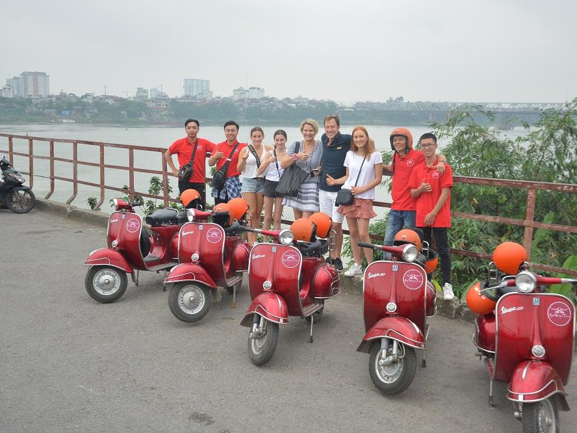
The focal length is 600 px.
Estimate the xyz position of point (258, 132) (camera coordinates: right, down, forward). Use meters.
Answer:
(-0.37, -1.02, 7.38)

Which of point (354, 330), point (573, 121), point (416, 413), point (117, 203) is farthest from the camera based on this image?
point (573, 121)

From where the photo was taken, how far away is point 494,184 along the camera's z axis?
5.72 m

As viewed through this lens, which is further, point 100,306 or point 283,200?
point 283,200

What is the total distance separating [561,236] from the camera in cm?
728

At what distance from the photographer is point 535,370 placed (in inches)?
137

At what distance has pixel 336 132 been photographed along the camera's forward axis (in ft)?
21.2

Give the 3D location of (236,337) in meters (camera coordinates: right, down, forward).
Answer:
(-0.44, 1.02, 5.14)

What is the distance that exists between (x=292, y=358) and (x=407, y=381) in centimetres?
107

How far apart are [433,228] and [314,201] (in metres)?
1.65

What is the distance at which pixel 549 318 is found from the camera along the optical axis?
144 inches

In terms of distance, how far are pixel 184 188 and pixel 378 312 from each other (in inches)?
170

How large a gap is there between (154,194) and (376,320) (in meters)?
6.77

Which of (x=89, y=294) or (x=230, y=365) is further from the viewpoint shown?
(x=89, y=294)

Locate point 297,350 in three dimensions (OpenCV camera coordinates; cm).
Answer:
(8, 109, 492)

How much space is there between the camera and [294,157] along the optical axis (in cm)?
676

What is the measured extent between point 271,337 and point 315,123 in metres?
2.99

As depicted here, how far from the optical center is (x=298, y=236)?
5159mm

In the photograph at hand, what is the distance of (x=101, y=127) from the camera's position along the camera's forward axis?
21.0 m

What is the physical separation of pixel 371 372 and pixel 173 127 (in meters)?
13.9

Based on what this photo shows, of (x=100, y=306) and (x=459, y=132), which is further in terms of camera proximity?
(x=459, y=132)

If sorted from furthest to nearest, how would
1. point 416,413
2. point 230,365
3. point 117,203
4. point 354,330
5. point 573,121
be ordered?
1. point 573,121
2. point 117,203
3. point 354,330
4. point 230,365
5. point 416,413

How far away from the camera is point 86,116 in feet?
69.3
